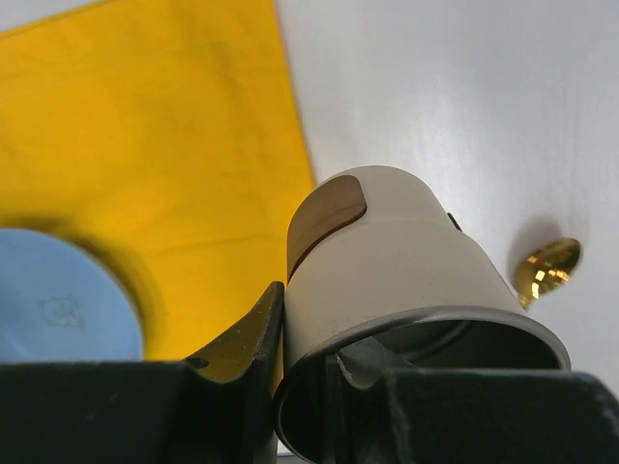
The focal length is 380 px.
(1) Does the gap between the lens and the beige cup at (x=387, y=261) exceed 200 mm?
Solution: no
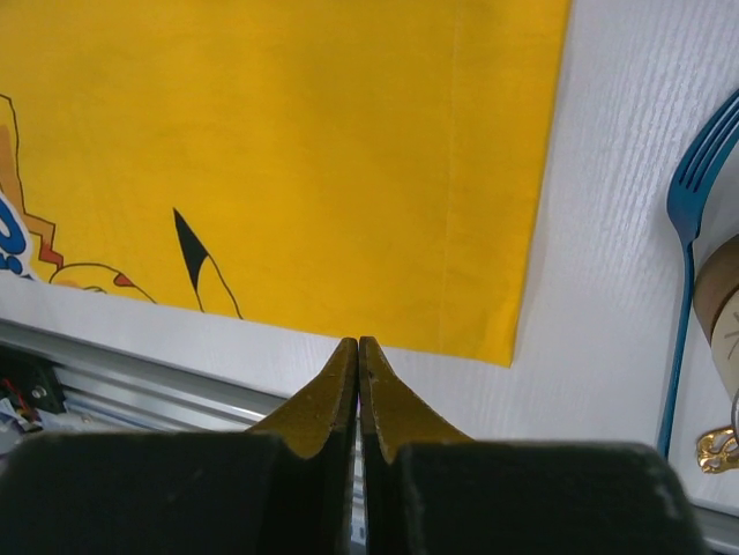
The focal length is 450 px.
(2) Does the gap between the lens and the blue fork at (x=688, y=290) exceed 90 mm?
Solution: yes
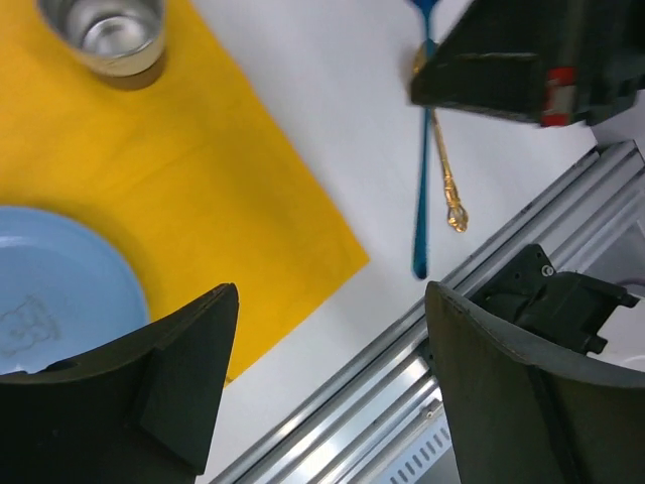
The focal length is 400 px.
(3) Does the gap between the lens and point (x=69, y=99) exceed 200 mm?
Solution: yes
